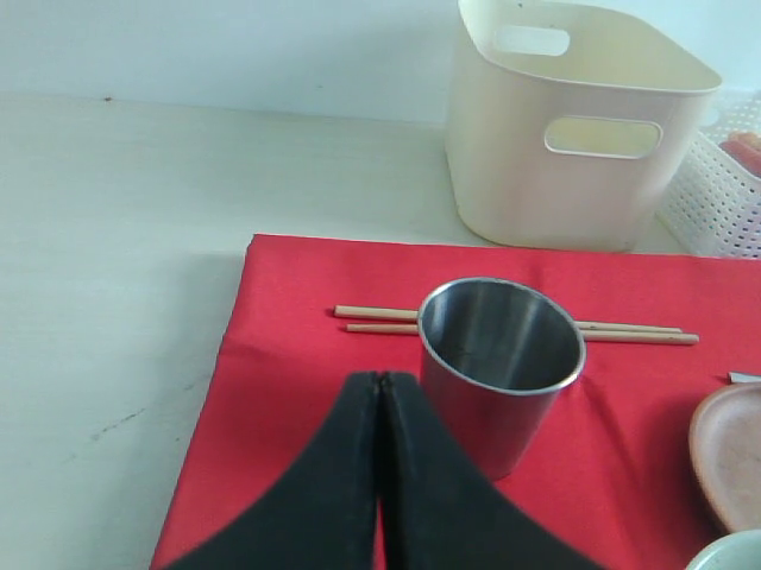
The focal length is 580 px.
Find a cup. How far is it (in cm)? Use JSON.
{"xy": [500, 358], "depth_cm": 31.4}
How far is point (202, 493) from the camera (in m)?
0.267
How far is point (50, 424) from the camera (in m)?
0.309
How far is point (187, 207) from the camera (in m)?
0.488
